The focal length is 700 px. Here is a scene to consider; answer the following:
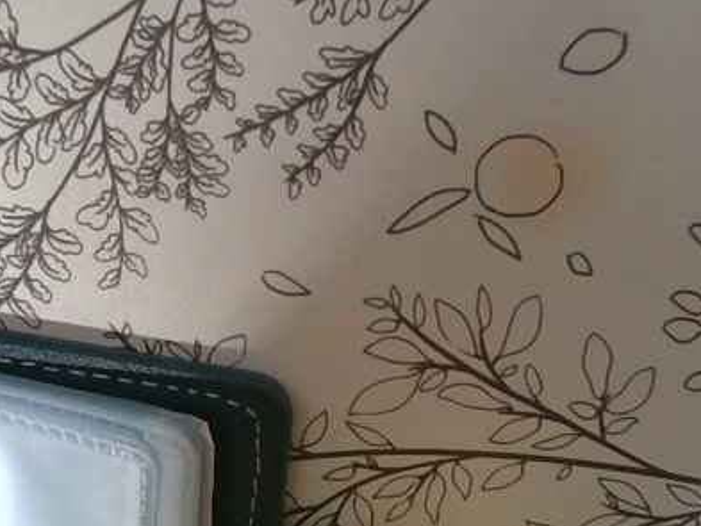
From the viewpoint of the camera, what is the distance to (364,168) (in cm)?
7.5

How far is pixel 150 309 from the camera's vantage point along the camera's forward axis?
0.266ft

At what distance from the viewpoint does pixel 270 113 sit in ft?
0.243

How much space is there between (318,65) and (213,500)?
53 millimetres

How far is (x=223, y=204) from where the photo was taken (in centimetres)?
7.7

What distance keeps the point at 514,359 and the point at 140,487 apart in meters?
0.046

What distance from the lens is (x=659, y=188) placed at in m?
0.074

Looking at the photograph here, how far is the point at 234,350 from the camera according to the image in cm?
8.2

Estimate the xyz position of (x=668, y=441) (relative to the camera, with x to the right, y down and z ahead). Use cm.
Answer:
(3.7, 2.1, 8.2)

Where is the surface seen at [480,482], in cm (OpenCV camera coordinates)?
(1.6, 2.7, 8.5)

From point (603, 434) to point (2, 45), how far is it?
0.264 ft

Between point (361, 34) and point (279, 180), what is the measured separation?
0.68 inches

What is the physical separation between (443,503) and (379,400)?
0.054 feet

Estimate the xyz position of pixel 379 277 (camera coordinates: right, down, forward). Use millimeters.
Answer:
(3, 2, 78)

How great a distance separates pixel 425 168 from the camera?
0.075 metres

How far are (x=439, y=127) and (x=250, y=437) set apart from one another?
0.042 metres

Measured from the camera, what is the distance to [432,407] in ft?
0.271

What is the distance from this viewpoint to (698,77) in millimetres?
71
